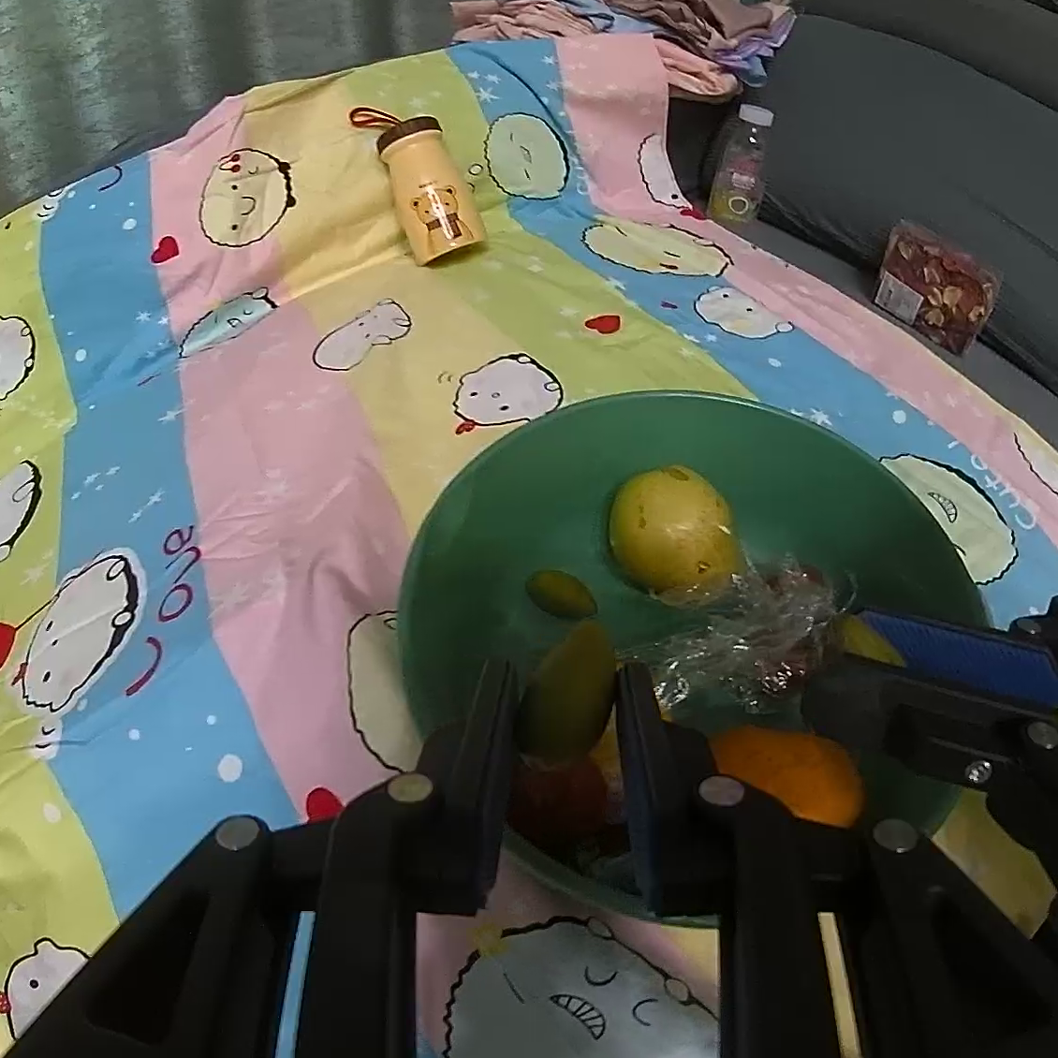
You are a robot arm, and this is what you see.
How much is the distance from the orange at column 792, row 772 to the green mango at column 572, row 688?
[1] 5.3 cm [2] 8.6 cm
2
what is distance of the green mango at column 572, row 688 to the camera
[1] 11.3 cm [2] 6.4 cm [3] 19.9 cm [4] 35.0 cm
1
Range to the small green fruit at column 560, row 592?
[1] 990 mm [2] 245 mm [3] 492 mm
2
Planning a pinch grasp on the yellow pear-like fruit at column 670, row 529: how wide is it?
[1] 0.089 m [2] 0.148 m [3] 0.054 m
3
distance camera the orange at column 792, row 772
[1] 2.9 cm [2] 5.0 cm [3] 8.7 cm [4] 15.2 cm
4
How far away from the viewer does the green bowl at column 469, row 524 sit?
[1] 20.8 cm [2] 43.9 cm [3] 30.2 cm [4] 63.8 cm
1
